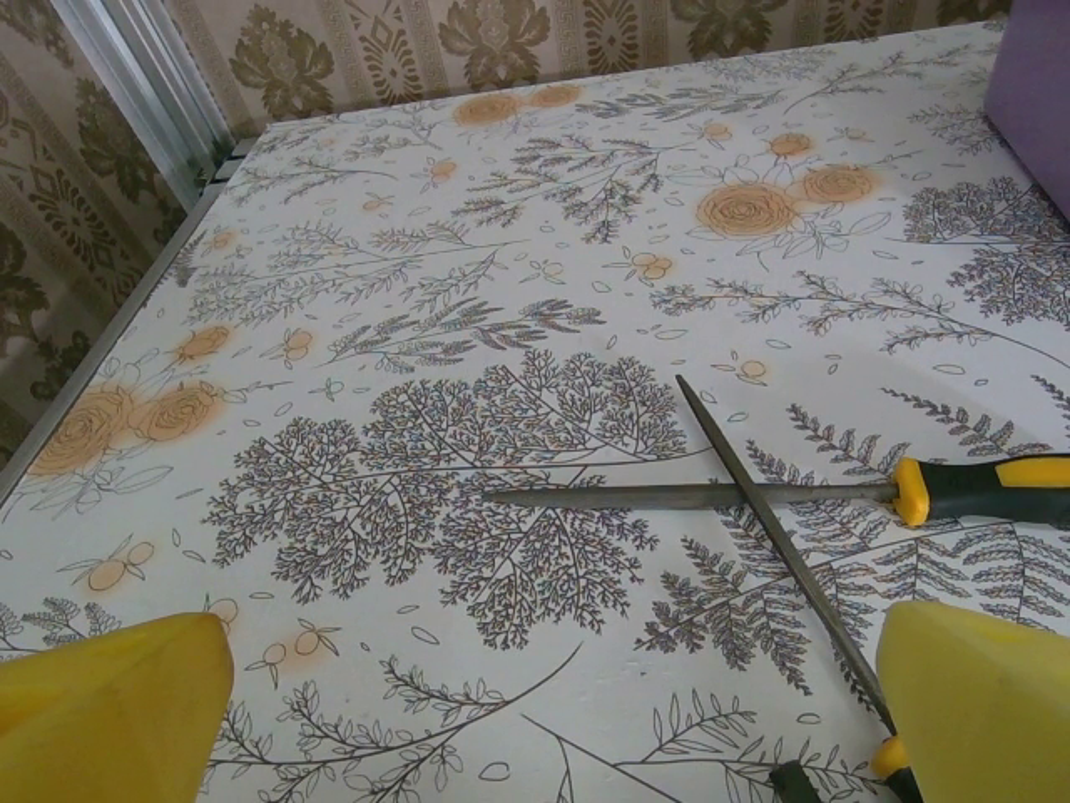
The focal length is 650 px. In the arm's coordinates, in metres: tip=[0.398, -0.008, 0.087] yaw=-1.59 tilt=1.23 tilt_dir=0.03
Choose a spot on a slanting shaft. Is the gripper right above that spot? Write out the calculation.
Slanting shaft: pixel (778, 544)
Spot straight below the gripper: (600, 777)
Gap right in the picture ≈ 0.050 m
Gap up in the picture ≈ 0.050 m
Picture right, in the arm's axes = (cos(yaw), sin(yaw)) = (cos(-1.59), sin(-1.59)) = (-0.019, -1.000)
Picture up, in the arm's axes = (-sin(yaw), cos(yaw)) = (1.000, -0.019)
Move = gap right * picture right + gap up * picture up = 0.050 * (-0.019, -1.000) + 0.050 * (1.000, -0.019) = (0.049, -0.051) m
Goal = tip + move = (0.398, -0.008) + (0.049, -0.051) = (0.447, -0.059) m
Distance to move = sqrt(0.049^2 + (-0.051)^2) = 0.071 m
Lined up (within 0.02 m)? 0.071 >= 0.02, so no
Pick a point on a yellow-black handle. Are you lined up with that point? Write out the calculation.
Yellow-black handle: pixel (987, 491)
Spot straight below the gripper: (600, 777)
Gap right in the picture ≈ 0.102 m
Gap up in the picture ≈ 0.055 m
Picture right, in the arm's axes = (cos(yaw), sin(yaw)) = (cos(-1.59), sin(-1.59)) = (-0.019, -1.000)
Picture up, in the arm's axes = (-sin(yaw), cos(yaw)) = (1.000, -0.019)
Move = gap right * picture right + gap up * picture up = 0.102 * (-0.019, -1.000) + 0.055 * (1.000, -0.019) = (0.053, -0.103) m
Goal = tip + move = (0.398, -0.008) + (0.053, -0.103) = (0.451, -0.111) m
Distance to move = sqrt(0.053^2 + (-0.103)^2) = 0.116 m
Lined up (within 0.02 m)? 0.116 >= 0.02, so no
